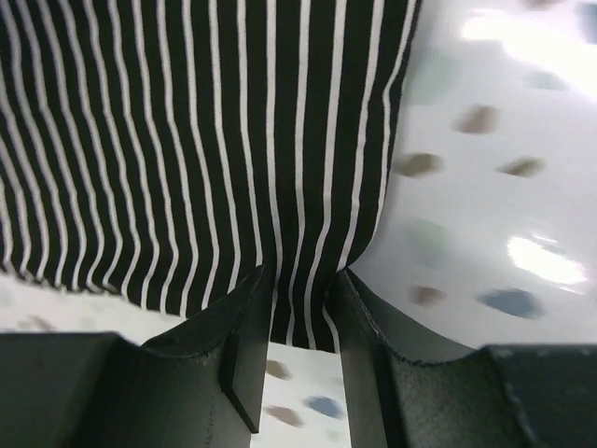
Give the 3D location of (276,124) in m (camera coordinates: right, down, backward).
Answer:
(-0.011, -0.038, -0.134)

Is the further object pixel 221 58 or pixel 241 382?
pixel 221 58

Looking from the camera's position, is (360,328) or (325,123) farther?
(325,123)

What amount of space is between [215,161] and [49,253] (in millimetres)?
125

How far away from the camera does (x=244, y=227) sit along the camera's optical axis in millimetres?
157

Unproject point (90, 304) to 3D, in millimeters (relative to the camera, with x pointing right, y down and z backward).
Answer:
(-130, 45, -220)

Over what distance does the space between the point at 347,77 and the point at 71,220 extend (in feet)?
0.523

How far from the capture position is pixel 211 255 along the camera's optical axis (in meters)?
0.169

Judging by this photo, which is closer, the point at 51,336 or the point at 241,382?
the point at 51,336

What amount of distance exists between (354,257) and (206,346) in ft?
0.275

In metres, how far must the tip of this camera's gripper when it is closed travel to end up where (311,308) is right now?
0.017

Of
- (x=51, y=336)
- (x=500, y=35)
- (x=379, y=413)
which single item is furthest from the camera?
(x=500, y=35)

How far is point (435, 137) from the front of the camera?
0.397 feet

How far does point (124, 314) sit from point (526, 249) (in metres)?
0.205

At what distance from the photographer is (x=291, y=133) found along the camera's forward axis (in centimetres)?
13.3

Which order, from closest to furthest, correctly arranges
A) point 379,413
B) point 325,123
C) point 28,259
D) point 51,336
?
point 51,336 < point 379,413 < point 325,123 < point 28,259

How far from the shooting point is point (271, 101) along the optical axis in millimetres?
132

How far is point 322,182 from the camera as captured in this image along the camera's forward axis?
136mm

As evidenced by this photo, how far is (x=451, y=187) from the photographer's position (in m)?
0.125

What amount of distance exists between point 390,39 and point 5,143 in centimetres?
19.4

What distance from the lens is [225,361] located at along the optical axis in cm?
6.6

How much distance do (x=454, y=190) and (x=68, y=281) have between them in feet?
0.672

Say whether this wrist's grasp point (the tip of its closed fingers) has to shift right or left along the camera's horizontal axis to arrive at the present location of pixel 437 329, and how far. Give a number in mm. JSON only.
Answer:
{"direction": "right", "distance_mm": 54}

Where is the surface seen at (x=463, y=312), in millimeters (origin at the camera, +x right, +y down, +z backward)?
(60, 31, -139)

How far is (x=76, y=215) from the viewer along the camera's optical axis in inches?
7.37

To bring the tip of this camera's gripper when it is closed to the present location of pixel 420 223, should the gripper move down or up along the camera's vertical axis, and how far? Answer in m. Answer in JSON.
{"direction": "up", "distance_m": 0.020}

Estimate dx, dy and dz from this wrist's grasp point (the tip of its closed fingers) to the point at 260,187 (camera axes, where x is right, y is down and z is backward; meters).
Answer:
(-0.016, -0.035, 0.004)
